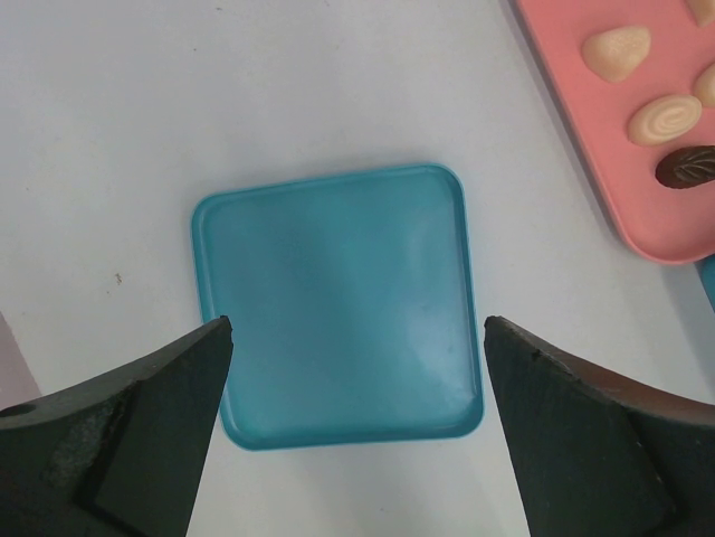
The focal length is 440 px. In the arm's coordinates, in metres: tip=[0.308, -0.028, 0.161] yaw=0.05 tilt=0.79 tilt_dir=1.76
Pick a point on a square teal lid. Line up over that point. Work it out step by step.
Square teal lid: pixel (339, 276)
Where the gripper would land: (388, 275)
Gap right in the image ≈ -0.034 m
Gap up in the image ≈ -0.001 m
Image right, in the arm's axes = (cos(yaw), sin(yaw)) = (cos(0.05), sin(0.05)) = (0.999, 0.050)
Image up, in the arm's axes = (-sin(yaw), cos(yaw)) = (-0.050, 0.999)
Move = gap right × image right + gap up × image up = -0.034 × (0.999, 0.050) + (-0.001) × (-0.050, 0.999) = (-0.034, -0.003) m
New position = tip + move = (0.308, -0.028) + (-0.034, -0.003) = (0.274, -0.031) m
Length of the move = √((-0.034)² + (-0.003)²) = 0.034 m
Lined up already (within 0.02 m)? 0.034 ≥ 0.02, so no
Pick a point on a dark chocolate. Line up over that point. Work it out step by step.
Dark chocolate: pixel (688, 167)
Where the gripper would land: (388, 275)
Gap right in the image ≈ 0.182 m
Gap up in the image ≈ 0.069 m
Image right, in the arm's axes = (cos(yaw), sin(yaw)) = (cos(0.05), sin(0.05)) = (0.999, 0.050)
Image up, in the arm's axes = (-sin(yaw), cos(yaw)) = (-0.050, 0.999)
Move = gap right × image right + gap up × image up = 0.182 × (0.999, 0.050) + 0.069 × (-0.050, 0.999) = (0.178, 0.078) m
New position = tip + move = (0.308, -0.028) + (0.178, 0.078) = (0.486, 0.050) m
Length of the move = √(0.178² + 0.078²) = 0.194 m
Lined up already (within 0.02 m)? 0.194 ≥ 0.02, so no
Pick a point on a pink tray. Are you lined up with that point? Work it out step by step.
Pink tray: pixel (666, 224)
Where the gripper would land: (388, 275)
Gap right in the image ≈ 0.178 m
Gap up in the image ≈ 0.035 m
Image right, in the arm's axes = (cos(yaw), sin(yaw)) = (cos(0.05), sin(0.05)) = (0.999, 0.050)
Image up, in the arm's axes = (-sin(yaw), cos(yaw)) = (-0.050, 0.999)
Move = gap right × image right + gap up × image up = 0.178 × (0.999, 0.050) + 0.035 × (-0.050, 0.999) = (0.176, 0.044) m
New position = tip + move = (0.308, -0.028) + (0.176, 0.044) = (0.484, 0.016) m
Length of the move = √(0.176² + 0.044²) = 0.181 m
Lined up (within 0.02 m)? 0.181 ≥ 0.02, so no
